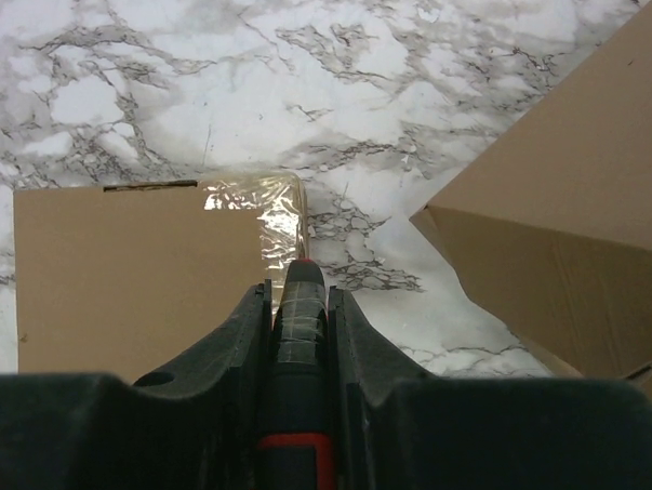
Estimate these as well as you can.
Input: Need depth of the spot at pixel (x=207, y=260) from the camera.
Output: About 26.1 centimetres
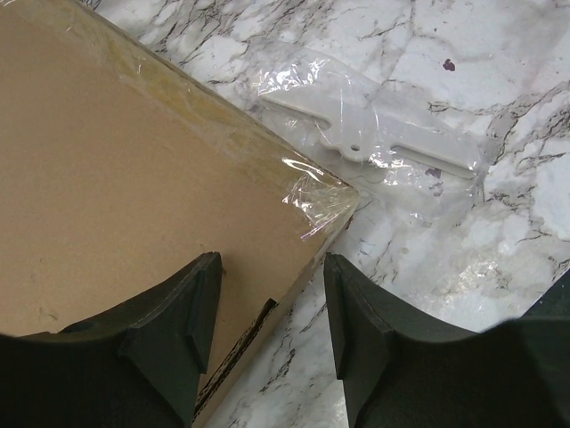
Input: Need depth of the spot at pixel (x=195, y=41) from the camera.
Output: About 25.7 centimetres
